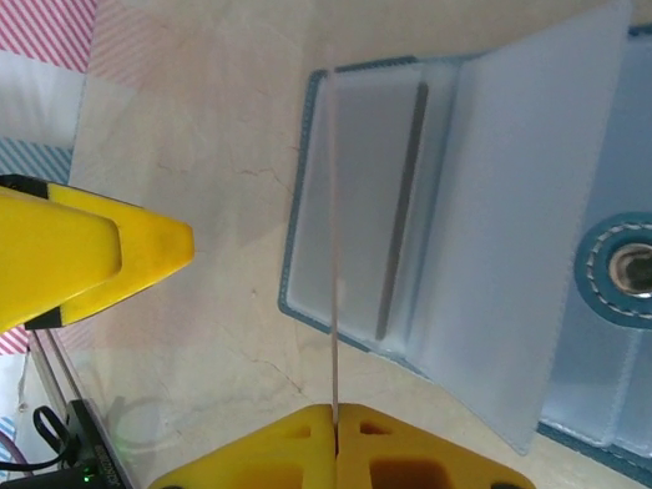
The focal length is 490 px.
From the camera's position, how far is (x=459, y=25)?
0.162m

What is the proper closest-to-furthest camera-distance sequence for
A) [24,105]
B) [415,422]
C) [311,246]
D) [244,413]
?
[415,422] → [311,246] → [244,413] → [24,105]

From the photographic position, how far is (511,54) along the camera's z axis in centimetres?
14.5

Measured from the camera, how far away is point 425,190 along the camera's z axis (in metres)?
0.167

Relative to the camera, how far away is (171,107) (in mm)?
331

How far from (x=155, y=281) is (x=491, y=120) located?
138mm

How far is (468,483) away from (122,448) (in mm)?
349

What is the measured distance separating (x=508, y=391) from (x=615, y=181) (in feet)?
0.204

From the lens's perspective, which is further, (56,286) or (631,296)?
(56,286)

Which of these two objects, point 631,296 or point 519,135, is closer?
point 631,296

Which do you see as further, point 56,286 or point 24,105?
point 24,105

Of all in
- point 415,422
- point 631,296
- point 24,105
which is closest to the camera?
point 631,296

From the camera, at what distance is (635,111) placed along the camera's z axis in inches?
4.49

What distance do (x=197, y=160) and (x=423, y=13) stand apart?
6.58 inches

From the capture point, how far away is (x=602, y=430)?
11.8 cm

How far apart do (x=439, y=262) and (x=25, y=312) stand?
0.117 meters

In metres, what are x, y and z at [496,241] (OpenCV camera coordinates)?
(0.050, -0.001, 0.144)

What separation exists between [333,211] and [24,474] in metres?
0.368

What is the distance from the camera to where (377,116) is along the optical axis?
187mm

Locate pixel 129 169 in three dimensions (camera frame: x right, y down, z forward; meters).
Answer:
(-0.153, -0.059, 0.382)

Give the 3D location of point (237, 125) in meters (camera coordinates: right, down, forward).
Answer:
(-0.047, -0.064, 0.264)

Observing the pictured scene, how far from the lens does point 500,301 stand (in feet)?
0.461

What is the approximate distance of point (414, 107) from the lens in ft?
0.568
